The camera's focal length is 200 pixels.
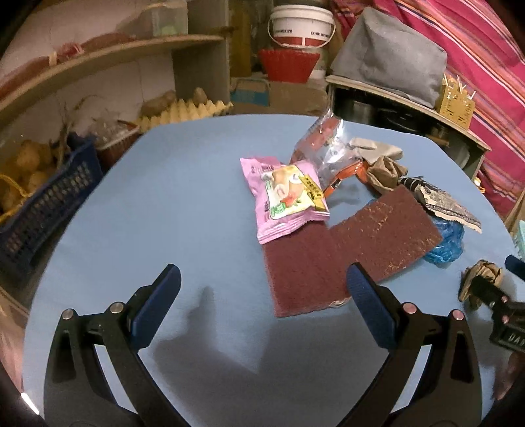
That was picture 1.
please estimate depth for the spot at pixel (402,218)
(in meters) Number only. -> 0.134
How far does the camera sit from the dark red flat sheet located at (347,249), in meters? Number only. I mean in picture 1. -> 0.146
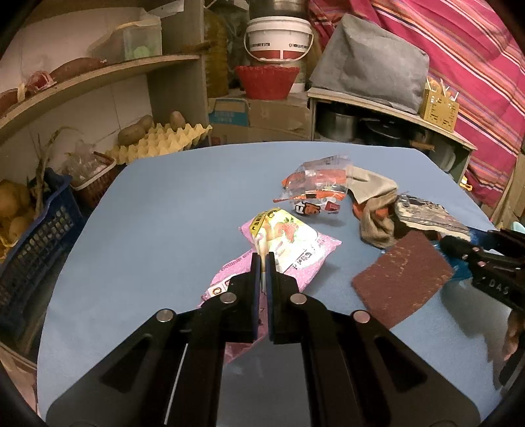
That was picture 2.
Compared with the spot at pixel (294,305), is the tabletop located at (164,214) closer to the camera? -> no
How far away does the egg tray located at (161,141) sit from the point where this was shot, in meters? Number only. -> 0.551
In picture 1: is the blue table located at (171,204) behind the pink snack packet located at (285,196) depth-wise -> yes
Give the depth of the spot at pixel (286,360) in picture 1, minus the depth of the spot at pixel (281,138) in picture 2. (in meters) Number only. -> -0.531
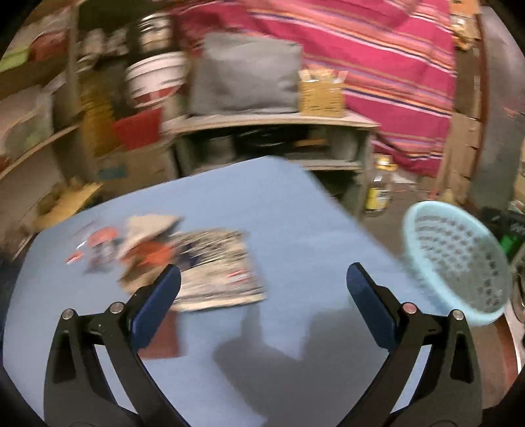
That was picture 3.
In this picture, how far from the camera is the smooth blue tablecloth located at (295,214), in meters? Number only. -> 0.310
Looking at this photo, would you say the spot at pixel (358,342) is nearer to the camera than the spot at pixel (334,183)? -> yes
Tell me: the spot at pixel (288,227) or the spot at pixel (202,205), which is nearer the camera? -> spot at pixel (288,227)
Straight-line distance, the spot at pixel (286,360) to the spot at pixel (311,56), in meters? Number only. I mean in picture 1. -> 0.803
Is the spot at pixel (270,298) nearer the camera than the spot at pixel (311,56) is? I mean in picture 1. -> yes
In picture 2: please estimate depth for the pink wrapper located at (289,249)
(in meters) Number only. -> 0.129
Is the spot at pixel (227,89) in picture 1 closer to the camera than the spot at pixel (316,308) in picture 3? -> no
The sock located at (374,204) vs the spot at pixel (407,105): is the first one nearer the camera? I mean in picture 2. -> yes
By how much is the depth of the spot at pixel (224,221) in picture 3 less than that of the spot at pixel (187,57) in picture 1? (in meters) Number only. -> 0.277
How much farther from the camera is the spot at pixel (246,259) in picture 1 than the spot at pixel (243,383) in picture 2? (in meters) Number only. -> 0.056
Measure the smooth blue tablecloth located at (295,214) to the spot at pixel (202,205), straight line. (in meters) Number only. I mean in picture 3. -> 0.161
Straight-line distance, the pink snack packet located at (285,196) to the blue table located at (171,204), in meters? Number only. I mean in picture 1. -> 0.126
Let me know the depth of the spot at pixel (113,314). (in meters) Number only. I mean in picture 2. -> 0.132
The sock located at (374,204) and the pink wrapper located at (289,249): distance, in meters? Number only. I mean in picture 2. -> 0.129
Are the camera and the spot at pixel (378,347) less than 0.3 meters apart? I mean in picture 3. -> yes
